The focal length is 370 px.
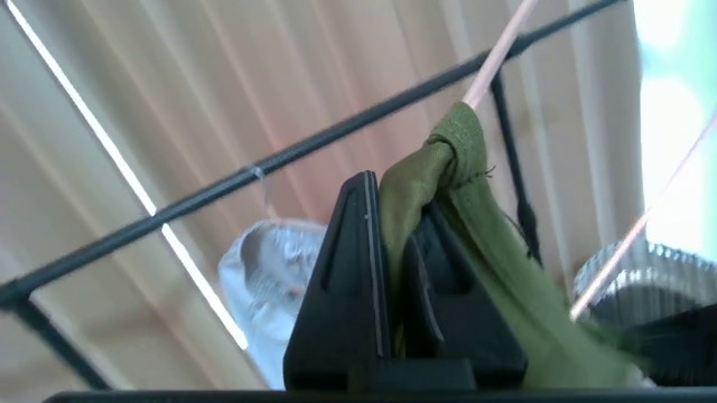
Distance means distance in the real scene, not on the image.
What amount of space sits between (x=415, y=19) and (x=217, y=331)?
28.60 inches

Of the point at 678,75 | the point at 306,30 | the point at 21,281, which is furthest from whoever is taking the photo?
the point at 678,75

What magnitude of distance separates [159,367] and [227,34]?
63.1cm

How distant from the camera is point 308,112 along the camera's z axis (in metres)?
0.652

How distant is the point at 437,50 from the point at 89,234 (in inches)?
27.46

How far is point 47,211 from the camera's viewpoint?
0.554 m

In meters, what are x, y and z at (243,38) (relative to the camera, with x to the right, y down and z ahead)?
(-0.175, -0.262, 0.577)

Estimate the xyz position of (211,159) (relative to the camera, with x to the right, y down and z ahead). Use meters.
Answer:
(-0.243, -0.073, 0.621)

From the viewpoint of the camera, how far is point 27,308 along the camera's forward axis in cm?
42.6

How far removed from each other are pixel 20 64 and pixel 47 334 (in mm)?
357

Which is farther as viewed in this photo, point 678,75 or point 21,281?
point 678,75

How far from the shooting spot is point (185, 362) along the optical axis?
28.52 inches

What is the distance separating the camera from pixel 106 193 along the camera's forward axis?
570 millimetres

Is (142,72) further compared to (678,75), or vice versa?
(678,75)

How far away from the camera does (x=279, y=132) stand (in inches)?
25.43

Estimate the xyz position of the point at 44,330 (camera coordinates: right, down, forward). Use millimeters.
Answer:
(-373, 156, 435)

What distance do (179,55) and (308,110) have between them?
0.716ft

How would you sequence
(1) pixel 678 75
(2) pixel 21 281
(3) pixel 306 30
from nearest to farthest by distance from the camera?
(2) pixel 21 281, (3) pixel 306 30, (1) pixel 678 75

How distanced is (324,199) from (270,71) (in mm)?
257

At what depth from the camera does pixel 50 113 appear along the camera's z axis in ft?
1.680

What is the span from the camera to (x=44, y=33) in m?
0.489

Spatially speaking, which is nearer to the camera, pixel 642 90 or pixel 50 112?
pixel 50 112

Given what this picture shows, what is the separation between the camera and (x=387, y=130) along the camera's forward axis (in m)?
0.726
